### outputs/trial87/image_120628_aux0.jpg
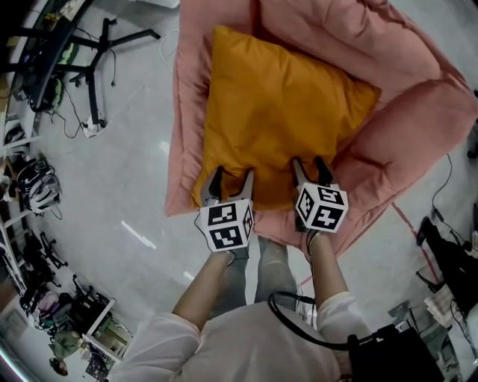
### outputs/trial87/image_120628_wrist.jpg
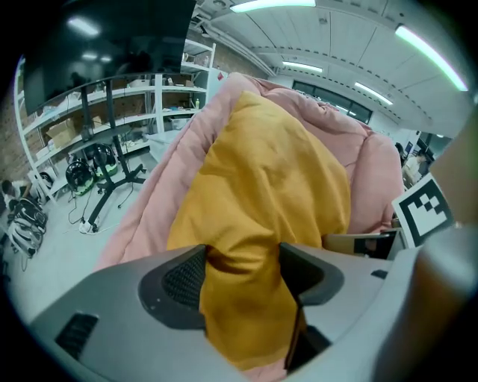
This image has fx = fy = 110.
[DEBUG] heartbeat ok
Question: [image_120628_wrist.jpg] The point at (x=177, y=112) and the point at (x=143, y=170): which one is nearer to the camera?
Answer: the point at (x=143, y=170)

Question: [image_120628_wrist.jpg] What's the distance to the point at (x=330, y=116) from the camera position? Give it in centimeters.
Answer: 24.4 centimetres

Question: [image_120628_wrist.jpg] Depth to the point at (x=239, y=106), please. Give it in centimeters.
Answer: 18.0 centimetres

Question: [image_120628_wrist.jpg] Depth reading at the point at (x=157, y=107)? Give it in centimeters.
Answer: 122.3 centimetres

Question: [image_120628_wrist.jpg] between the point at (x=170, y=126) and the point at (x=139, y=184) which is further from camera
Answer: the point at (x=170, y=126)

